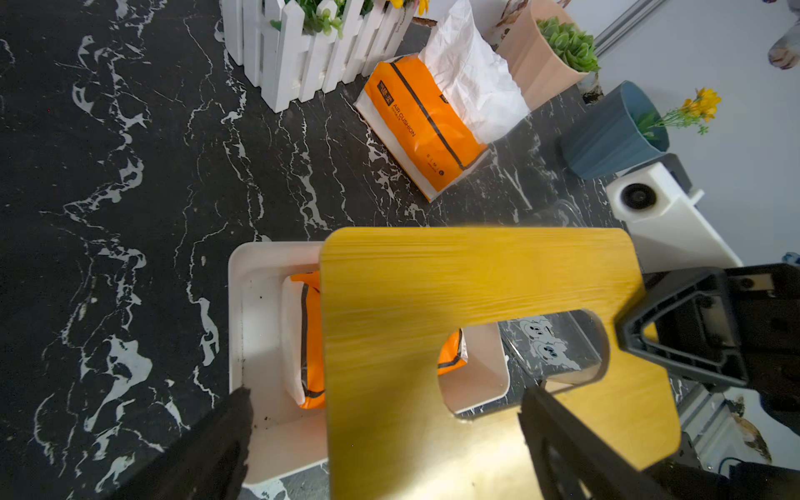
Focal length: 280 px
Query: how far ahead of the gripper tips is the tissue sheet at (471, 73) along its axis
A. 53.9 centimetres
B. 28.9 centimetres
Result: B.
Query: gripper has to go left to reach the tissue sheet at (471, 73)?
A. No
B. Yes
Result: A.
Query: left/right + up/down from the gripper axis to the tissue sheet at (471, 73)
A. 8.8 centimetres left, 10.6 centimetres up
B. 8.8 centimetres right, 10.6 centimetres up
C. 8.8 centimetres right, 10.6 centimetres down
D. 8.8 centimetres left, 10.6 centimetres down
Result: B.
